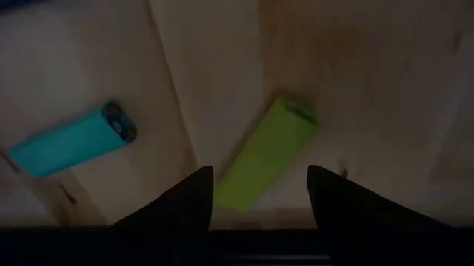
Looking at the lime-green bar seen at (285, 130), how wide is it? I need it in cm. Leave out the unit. 2.7
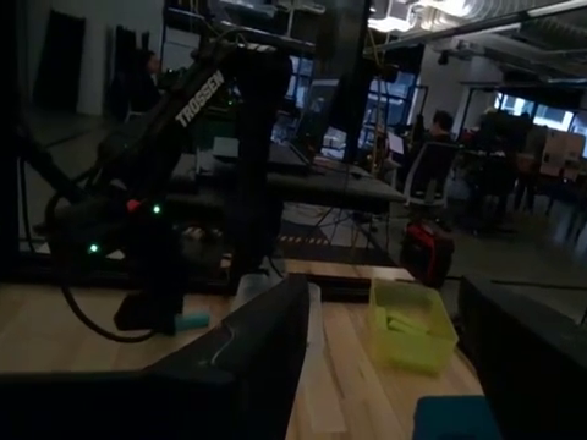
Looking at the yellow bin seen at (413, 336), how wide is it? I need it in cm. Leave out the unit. 13.3
